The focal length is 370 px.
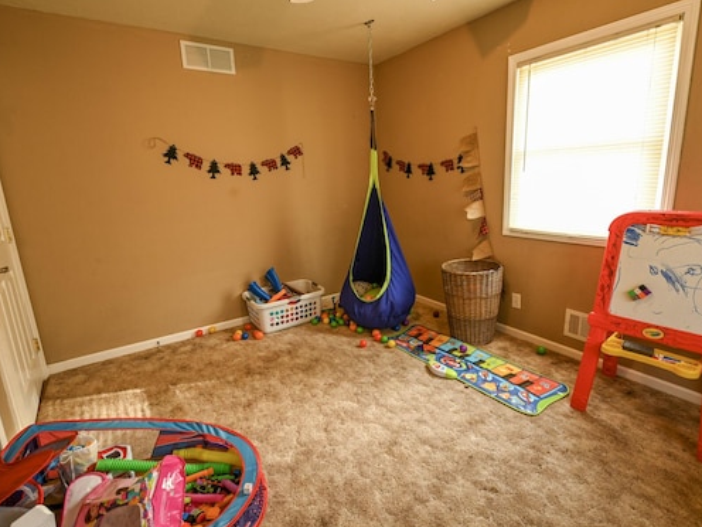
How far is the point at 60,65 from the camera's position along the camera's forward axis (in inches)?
94.1

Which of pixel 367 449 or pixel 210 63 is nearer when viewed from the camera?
pixel 367 449

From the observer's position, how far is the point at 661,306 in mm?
1705

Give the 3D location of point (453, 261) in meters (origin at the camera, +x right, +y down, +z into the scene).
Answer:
(0.83, -0.02, 2.98)

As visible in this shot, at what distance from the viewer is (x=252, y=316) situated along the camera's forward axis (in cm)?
323

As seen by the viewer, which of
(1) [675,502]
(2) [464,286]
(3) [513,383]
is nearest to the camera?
(1) [675,502]

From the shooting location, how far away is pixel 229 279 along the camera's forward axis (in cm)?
322

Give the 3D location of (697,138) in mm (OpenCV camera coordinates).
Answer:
(1718, -623, 1779)

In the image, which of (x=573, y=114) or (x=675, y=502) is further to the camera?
(x=573, y=114)

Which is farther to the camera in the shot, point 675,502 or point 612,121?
point 612,121

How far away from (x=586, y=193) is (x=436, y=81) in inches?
60.3

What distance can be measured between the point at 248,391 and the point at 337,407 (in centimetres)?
58

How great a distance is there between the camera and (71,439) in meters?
1.57

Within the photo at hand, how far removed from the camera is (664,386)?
205 cm

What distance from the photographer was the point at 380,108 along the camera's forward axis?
12.0ft

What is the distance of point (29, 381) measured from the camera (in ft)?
7.01

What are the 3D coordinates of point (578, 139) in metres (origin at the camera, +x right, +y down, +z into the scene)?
(1.42, -0.77, 2.25)

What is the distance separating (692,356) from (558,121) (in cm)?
154

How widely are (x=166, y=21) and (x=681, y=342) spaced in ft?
11.5

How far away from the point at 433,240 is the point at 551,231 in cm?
111

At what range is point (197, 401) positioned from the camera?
221 centimetres

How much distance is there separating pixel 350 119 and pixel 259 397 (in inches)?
104

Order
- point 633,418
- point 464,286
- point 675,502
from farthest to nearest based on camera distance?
point 464,286 → point 633,418 → point 675,502
